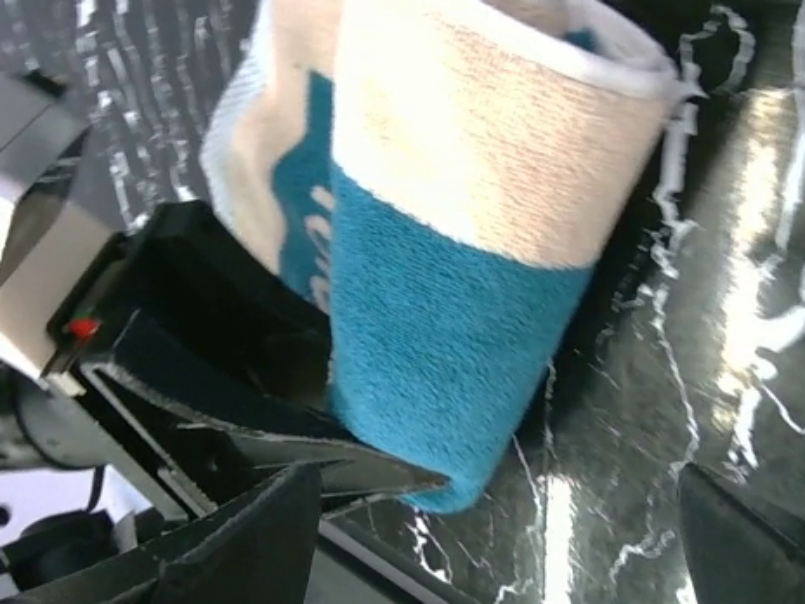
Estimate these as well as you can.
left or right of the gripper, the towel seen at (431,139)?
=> left
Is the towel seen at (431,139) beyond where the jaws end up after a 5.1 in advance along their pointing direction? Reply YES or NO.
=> NO
